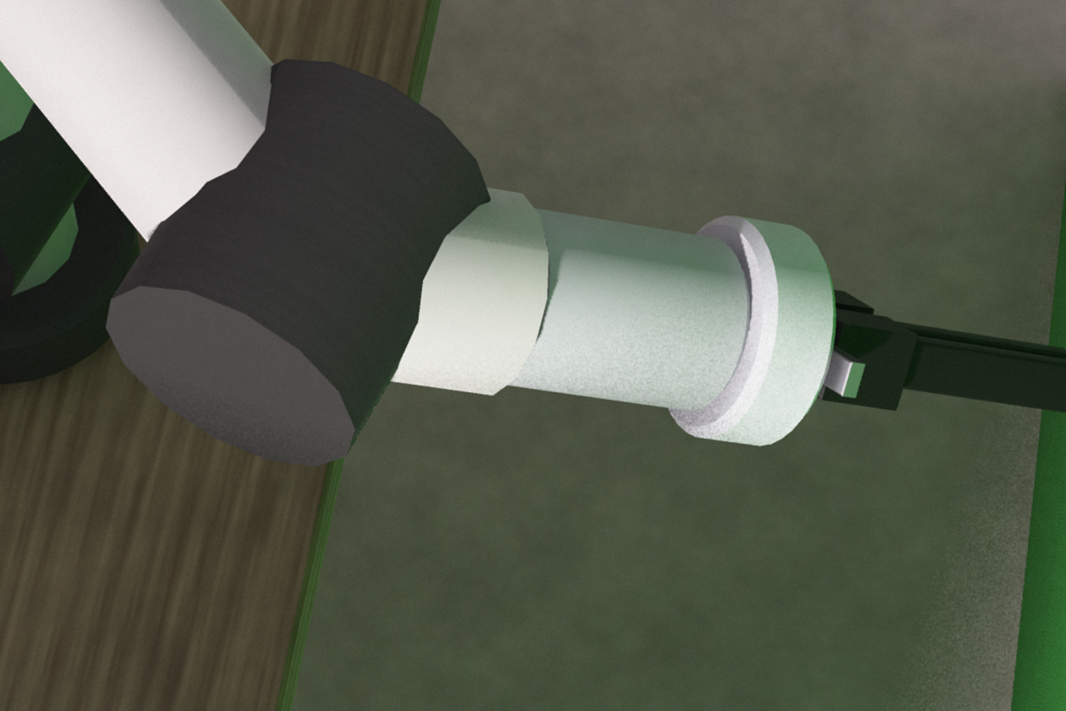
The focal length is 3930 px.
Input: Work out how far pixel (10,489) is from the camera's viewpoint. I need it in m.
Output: 1.62 m.
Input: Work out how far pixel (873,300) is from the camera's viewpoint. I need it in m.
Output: 2.76 m.
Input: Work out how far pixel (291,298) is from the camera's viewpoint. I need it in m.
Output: 1.17 m.
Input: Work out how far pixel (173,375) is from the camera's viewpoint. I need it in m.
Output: 1.21 m.
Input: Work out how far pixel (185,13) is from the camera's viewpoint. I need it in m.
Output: 1.21 m.
